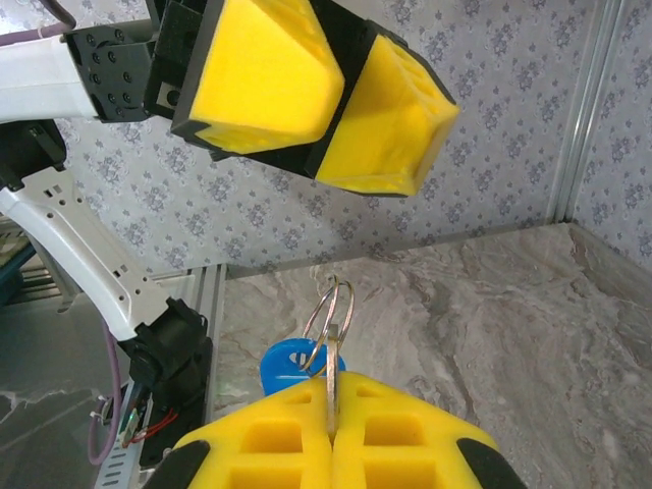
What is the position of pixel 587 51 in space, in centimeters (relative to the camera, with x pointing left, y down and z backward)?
(-46.4, -34.6, -70.3)

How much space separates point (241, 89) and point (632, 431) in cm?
56.5

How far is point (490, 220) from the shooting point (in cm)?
87.1

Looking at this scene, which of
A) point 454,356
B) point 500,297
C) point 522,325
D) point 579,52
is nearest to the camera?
point 454,356

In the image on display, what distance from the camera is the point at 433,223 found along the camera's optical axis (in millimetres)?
850

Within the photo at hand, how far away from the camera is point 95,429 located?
0.513 m

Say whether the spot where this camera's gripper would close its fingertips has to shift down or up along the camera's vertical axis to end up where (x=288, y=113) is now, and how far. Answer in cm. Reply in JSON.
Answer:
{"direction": "up", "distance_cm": 6.6}

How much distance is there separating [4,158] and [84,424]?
358 mm

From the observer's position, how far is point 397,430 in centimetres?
7.2

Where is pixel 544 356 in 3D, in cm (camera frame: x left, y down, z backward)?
(-30.1, 15.4, -54.6)

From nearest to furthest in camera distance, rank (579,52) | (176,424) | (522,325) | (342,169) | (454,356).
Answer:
1. (342,169)
2. (176,424)
3. (454,356)
4. (522,325)
5. (579,52)

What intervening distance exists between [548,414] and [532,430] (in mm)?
34

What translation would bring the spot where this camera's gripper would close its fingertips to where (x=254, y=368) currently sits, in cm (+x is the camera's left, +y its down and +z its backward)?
(10.8, 14.4, -48.5)

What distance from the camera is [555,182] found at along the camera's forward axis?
84.1 centimetres

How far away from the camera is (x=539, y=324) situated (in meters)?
0.596

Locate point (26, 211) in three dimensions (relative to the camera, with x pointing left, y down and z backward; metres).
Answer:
(0.290, -0.032, -0.380)

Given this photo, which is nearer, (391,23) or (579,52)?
(391,23)

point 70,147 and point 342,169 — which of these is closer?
point 342,169

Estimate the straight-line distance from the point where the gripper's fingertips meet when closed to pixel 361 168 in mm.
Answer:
72

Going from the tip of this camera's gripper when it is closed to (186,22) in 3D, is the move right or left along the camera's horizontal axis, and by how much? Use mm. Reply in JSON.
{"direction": "left", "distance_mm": 51}

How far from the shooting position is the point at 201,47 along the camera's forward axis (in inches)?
4.23

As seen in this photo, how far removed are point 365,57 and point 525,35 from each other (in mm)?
687

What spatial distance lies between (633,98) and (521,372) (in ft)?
1.696

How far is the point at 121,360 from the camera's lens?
617 millimetres

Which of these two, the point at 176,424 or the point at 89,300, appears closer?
the point at 176,424

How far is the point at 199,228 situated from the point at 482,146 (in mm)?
573

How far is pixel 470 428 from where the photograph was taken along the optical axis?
6.6cm
